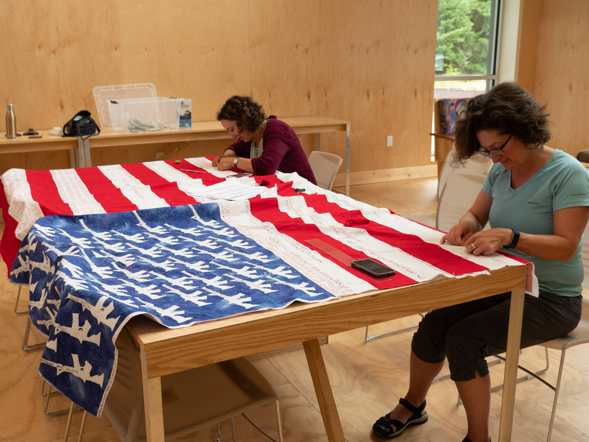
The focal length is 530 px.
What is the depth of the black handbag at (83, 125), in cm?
375.2
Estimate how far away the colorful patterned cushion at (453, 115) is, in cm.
496.9
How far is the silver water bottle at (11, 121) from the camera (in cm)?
365.6
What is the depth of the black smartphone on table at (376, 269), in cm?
124.9
